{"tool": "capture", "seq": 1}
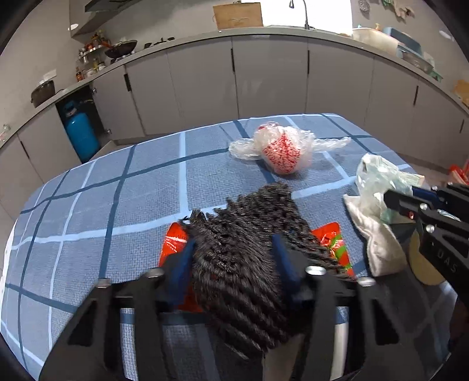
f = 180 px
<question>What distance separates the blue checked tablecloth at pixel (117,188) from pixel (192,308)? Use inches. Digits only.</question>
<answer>8.4</answer>
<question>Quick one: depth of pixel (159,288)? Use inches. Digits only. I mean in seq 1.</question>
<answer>2.7</answer>
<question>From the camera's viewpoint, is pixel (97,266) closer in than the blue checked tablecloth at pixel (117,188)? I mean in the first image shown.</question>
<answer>Yes.</answer>
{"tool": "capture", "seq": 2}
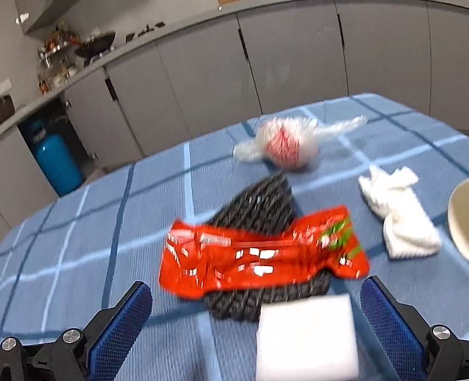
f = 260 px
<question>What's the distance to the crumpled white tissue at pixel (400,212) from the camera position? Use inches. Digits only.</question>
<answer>7.0</answer>
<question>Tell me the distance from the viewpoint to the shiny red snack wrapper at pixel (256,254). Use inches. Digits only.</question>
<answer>7.3</answer>
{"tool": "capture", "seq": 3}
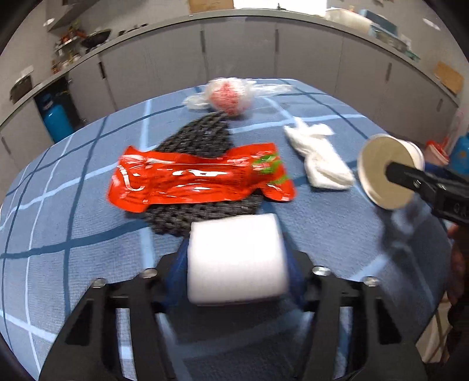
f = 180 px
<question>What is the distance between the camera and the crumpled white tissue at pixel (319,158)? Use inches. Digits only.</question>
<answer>6.4</answer>
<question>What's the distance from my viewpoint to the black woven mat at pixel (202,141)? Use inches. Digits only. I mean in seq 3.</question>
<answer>6.4</answer>
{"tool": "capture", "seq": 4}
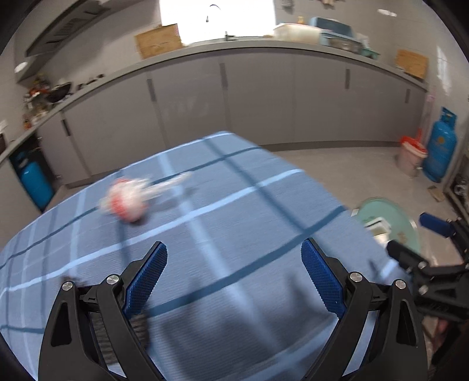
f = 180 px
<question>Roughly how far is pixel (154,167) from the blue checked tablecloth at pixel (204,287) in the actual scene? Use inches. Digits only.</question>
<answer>10.3</answer>
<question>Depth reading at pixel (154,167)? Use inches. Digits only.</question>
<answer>13.4</answer>
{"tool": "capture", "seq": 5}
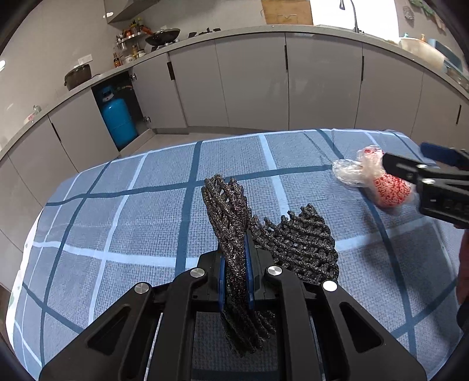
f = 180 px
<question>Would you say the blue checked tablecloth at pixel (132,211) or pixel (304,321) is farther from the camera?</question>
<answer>blue checked tablecloth at pixel (132,211)</answer>
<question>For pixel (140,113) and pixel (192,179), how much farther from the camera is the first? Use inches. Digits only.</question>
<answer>49.5</answer>
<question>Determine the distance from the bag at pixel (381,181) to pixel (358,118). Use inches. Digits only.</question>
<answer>38.5</answer>
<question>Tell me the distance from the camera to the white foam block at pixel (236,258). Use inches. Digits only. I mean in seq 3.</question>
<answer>3.8</answer>
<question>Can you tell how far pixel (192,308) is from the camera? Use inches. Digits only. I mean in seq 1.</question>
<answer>4.2</answer>
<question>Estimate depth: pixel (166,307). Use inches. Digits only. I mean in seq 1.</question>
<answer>2.4</answer>
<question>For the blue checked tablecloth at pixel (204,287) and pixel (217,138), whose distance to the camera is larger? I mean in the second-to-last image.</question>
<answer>pixel (217,138)</answer>
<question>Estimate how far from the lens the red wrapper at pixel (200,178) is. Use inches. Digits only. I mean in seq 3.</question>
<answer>5.6</answer>
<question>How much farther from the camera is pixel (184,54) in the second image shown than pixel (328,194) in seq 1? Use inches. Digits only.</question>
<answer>35.8</answer>
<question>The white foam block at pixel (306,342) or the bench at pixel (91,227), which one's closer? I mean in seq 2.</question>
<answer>white foam block</answer>
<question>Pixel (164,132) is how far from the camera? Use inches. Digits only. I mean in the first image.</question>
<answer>51.1</answer>
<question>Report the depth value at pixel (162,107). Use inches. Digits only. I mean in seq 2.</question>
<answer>52.0</answer>
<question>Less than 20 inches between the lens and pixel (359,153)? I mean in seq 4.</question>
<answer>No.</answer>
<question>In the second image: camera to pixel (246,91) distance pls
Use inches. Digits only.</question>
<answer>45.8</answer>
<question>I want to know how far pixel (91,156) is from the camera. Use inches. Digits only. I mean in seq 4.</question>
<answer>42.6</answer>
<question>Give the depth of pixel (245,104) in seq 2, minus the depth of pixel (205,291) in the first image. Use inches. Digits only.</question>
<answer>44.0</answer>
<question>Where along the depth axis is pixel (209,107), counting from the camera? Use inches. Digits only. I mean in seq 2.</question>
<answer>49.5</answer>
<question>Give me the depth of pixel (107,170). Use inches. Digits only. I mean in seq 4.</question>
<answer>47.0</answer>
